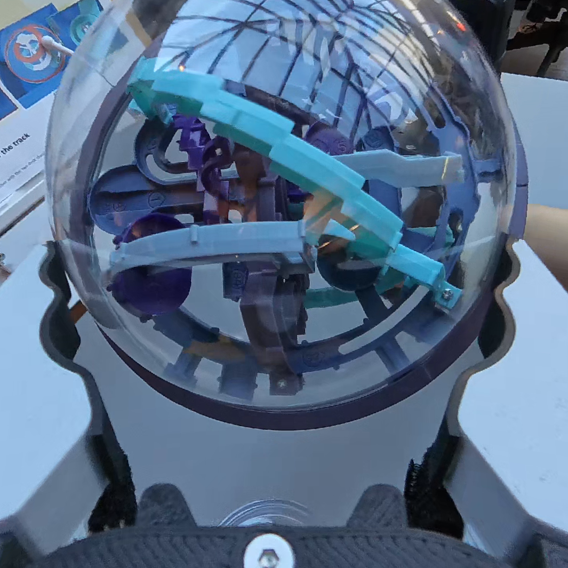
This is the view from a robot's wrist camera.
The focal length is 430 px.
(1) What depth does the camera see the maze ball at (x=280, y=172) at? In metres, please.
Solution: About 0.103 m.
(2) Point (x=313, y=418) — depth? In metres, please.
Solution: The camera is 0.128 m from point (x=313, y=418).
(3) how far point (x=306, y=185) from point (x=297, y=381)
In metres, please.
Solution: 0.055 m or so.
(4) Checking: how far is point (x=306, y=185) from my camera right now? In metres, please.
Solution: That's 0.102 m.
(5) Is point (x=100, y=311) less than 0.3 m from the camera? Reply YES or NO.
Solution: YES
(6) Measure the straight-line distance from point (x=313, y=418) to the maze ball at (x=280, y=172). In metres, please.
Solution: Straight line: 0.071 m.
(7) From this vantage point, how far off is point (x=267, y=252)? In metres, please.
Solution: 0.105 m.
